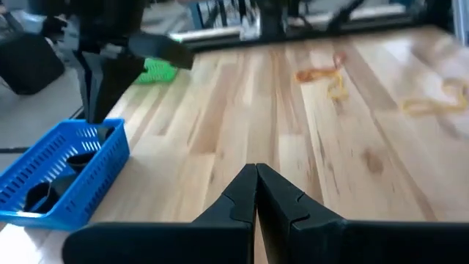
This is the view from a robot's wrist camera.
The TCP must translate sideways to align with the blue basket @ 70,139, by 26.0 cm left.
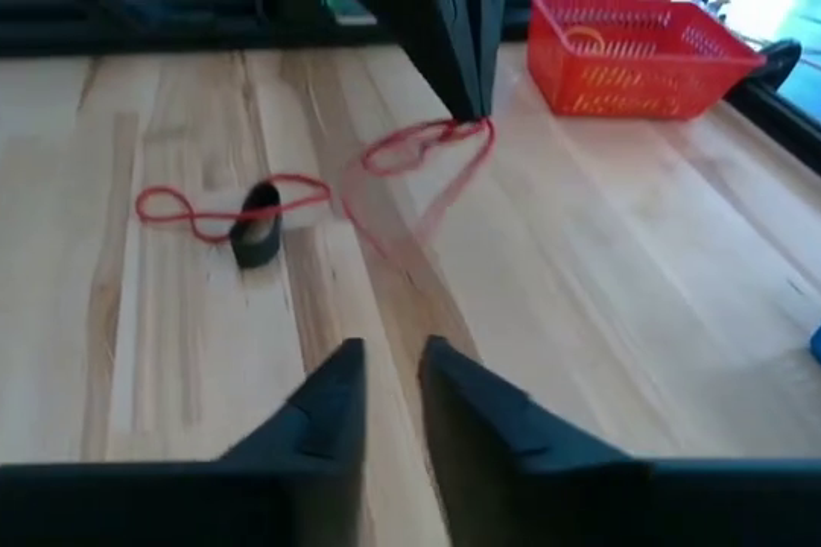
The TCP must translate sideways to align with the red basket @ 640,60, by 19.9 cm right.
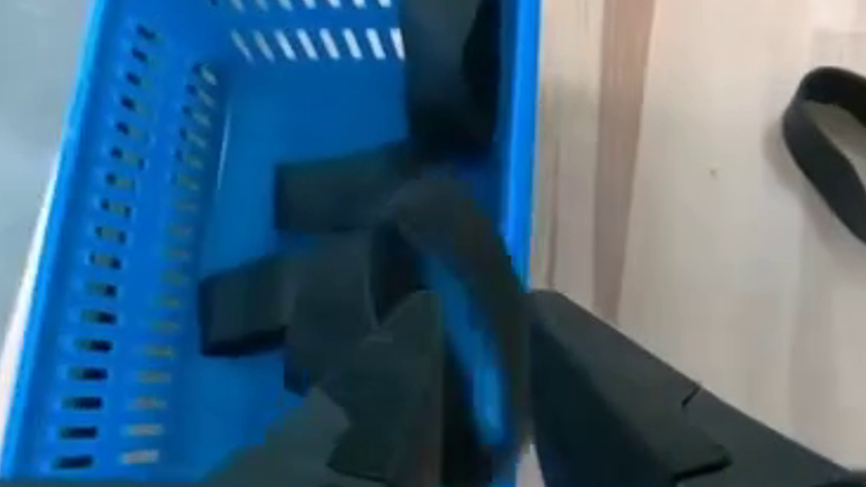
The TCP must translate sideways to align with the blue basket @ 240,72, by 6.7 cm left.
